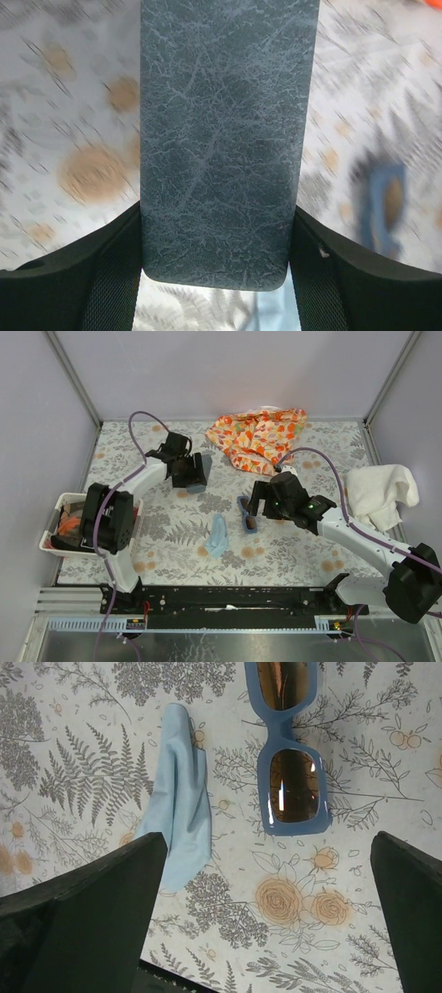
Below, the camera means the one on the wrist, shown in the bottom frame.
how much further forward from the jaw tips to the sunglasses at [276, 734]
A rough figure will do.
4 in
